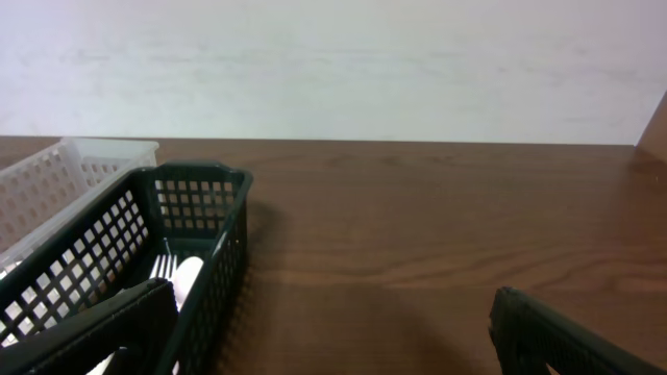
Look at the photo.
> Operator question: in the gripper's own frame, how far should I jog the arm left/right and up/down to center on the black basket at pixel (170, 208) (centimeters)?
16.9 left; 9.7 down
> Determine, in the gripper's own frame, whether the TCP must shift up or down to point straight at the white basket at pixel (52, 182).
down
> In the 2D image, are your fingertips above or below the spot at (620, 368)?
above
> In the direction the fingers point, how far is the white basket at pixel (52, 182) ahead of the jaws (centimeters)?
25.3
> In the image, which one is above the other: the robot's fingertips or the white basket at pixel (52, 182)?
the white basket at pixel (52, 182)
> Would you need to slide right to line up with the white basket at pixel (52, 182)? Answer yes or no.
no
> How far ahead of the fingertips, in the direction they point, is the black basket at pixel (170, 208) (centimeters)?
23.8
